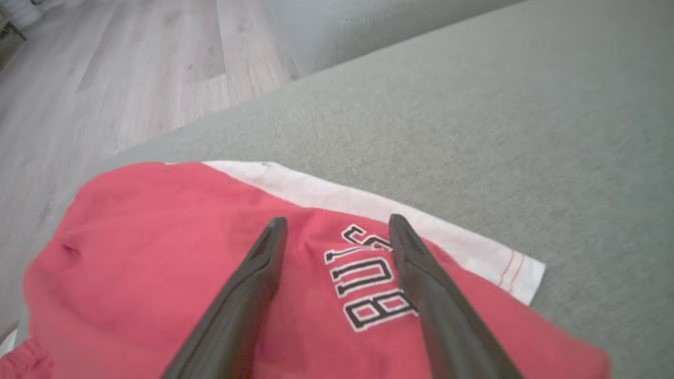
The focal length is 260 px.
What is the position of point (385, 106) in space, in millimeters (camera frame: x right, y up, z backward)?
(43, 84, -226)

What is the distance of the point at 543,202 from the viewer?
0.511 ft

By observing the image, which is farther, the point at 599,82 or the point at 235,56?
the point at 235,56

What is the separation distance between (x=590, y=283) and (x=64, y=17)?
3.18 m

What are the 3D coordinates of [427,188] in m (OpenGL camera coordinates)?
(0.061, 0.008, -0.174)

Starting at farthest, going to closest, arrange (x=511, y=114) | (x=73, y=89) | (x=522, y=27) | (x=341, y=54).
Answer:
(x=73, y=89), (x=341, y=54), (x=522, y=27), (x=511, y=114)

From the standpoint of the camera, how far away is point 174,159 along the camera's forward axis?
251 mm

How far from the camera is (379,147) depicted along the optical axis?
0.659 ft

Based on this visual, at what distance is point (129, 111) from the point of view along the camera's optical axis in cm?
96.4

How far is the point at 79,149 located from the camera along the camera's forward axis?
89.3 centimetres

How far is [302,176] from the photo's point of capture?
166 mm

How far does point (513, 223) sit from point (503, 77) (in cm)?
14.3

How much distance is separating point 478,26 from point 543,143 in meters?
0.19

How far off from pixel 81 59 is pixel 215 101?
111.9cm

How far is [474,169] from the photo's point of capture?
0.17 metres

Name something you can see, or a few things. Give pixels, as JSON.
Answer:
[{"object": "garment", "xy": [148, 263]}]

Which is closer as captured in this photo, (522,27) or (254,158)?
(254,158)

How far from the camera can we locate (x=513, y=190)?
16.3 centimetres
